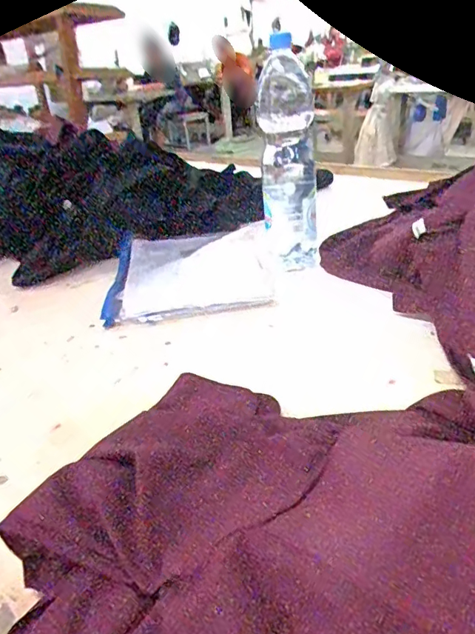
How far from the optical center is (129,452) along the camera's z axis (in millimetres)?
386

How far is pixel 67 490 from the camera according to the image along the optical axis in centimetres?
36.9

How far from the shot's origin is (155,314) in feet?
2.304

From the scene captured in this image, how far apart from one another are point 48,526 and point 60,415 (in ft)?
0.650

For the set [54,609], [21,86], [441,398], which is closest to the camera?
[54,609]

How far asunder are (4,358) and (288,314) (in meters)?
0.387

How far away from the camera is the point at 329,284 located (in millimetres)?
765

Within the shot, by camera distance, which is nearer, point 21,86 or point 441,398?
point 441,398

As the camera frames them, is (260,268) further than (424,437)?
Yes

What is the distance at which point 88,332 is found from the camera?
27.59 inches

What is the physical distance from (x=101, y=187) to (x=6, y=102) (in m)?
1.828

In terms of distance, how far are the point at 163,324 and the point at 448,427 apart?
396 mm

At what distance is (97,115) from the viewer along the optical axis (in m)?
2.020

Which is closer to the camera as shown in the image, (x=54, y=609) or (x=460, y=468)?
(x=54, y=609)

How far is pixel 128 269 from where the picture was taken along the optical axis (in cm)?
83.9

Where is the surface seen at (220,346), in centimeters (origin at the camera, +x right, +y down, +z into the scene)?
(-2.1, 3.7, 64.4)

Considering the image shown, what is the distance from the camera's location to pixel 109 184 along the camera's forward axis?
939mm

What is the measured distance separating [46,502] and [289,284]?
1.634ft

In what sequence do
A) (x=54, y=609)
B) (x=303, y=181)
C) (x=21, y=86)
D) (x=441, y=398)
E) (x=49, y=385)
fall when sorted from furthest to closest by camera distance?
(x=21, y=86) > (x=303, y=181) > (x=49, y=385) > (x=441, y=398) > (x=54, y=609)

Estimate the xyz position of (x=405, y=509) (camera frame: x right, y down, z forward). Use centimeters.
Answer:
(11.8, 13.6, 35.9)

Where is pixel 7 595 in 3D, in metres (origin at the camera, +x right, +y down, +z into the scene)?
(-0.164, 0.198, 0.361)

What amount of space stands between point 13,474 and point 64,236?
1.636 feet

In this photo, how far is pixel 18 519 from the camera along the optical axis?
1.173 feet
